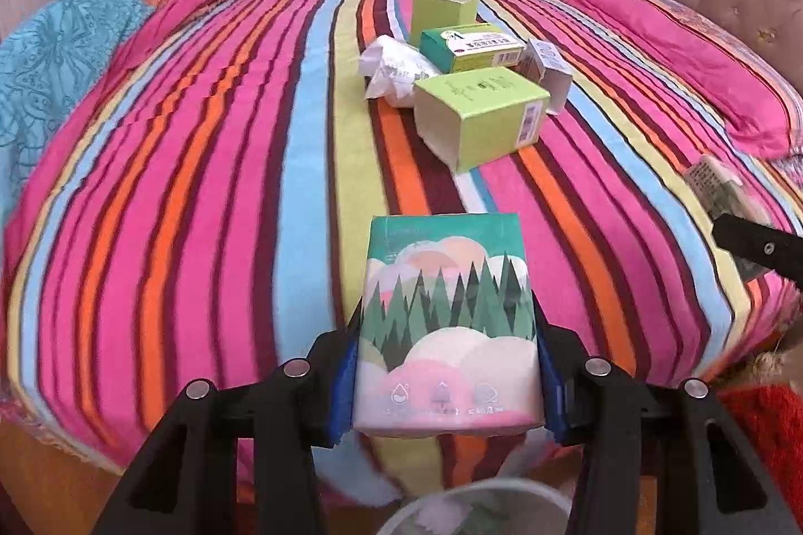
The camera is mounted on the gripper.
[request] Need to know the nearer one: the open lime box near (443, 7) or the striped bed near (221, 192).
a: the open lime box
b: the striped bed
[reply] b: the striped bed
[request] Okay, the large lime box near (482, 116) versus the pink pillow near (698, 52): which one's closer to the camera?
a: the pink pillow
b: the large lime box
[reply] b: the large lime box
